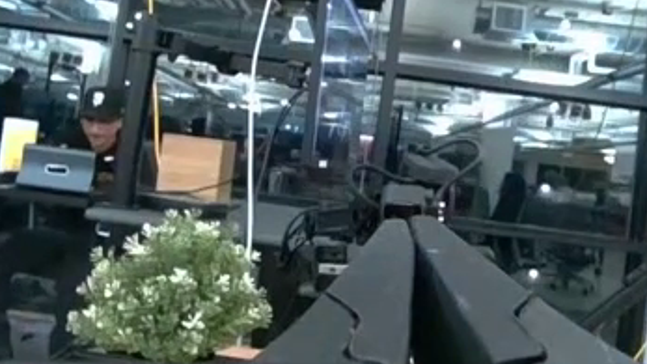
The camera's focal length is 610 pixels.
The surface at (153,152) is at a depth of 128 cm.
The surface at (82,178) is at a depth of 166 cm.
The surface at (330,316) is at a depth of 7 cm.
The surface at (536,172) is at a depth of 290 cm.
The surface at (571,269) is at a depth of 289 cm.
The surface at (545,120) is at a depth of 289 cm.
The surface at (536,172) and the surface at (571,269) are 50 cm apart.
